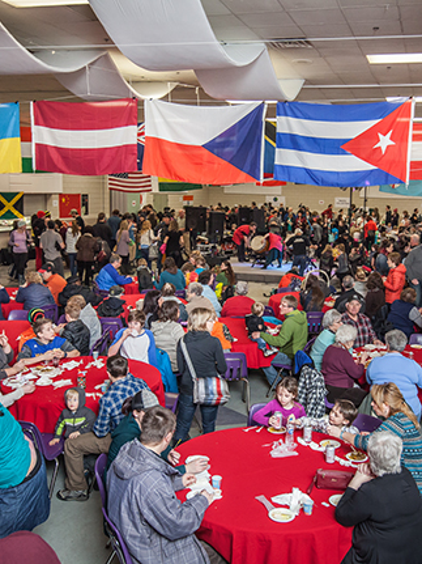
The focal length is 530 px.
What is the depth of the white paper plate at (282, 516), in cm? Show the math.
Edges: (268, 512), (295, 517)
Actual span ≈ 15.7 cm
Span in the image = √((295 − 268)² + (517 − 512)²) = 27 px
Depth = focal length × actual span ÷ span in the image = 530 × 15.7 ÷ 27 = 308.2 cm
